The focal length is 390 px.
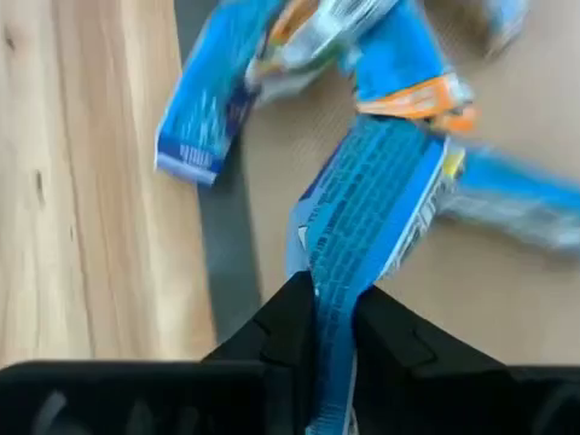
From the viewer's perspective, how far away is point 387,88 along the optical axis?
0.407 ft

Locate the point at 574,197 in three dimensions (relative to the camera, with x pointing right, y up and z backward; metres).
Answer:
(0.119, 0.008, -0.162)

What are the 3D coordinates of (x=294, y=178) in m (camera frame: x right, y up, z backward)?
(0.002, 0.019, -0.188)

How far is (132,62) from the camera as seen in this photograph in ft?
0.64

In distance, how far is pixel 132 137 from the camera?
190mm

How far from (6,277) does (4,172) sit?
51mm

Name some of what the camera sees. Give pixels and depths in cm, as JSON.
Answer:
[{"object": "blue wrapped bar", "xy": [367, 207], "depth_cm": 9.8}]

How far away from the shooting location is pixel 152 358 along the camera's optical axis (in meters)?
0.18

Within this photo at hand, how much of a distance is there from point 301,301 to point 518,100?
173 millimetres

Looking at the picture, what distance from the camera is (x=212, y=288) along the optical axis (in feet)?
0.60

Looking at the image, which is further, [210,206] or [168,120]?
[210,206]

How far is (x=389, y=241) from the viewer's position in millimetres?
93

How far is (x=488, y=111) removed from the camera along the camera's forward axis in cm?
19.2

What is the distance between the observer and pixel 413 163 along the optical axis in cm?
10.4

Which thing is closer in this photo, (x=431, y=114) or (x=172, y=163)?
(x=431, y=114)

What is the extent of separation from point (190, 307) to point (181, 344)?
17mm

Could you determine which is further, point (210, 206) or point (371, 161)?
point (210, 206)

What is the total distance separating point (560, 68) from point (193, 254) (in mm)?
203
